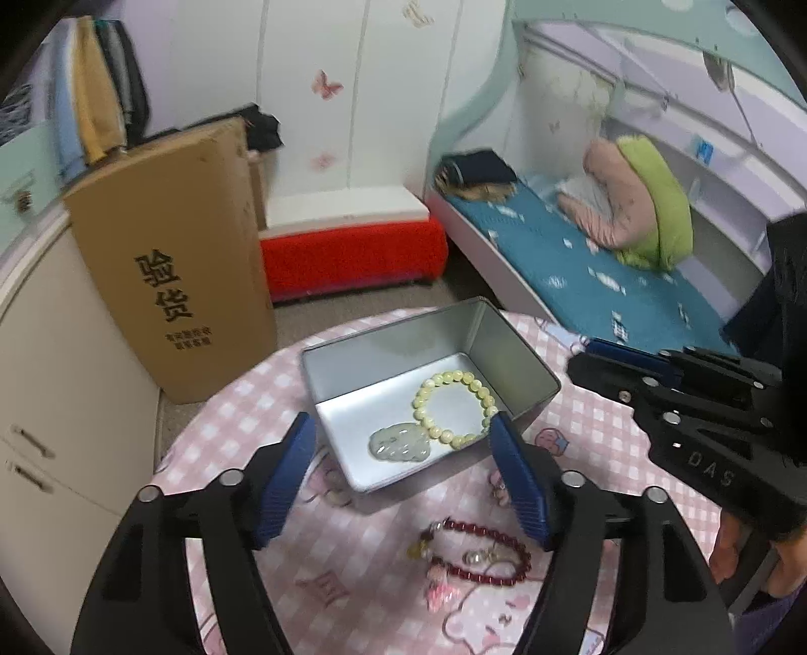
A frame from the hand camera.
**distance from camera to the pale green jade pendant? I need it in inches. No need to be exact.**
8in

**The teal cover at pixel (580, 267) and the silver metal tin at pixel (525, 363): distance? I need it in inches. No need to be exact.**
40in

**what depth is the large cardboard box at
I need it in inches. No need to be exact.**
23in

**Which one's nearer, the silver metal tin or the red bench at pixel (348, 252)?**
The silver metal tin

